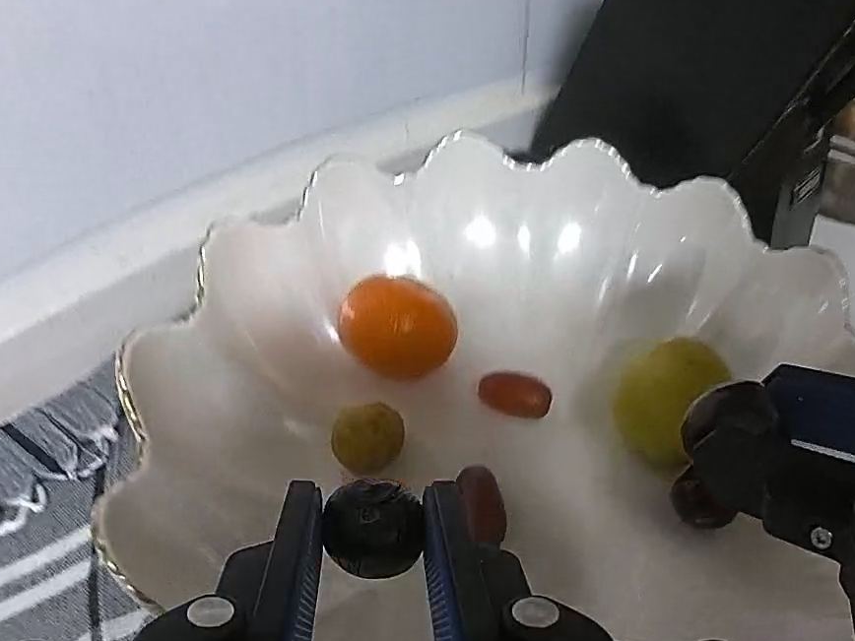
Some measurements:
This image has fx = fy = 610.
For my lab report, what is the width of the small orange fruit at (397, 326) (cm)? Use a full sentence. The real-world width of the small orange fruit at (397, 326) is close to 5 cm.
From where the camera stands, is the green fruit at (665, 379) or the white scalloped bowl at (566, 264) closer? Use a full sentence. In the depth comparison of the green fruit at (665, 379) and the white scalloped bowl at (566, 264), the closer one is the green fruit.
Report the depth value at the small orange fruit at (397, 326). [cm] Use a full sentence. The range from the camera to the small orange fruit at (397, 326) is 24 cm.
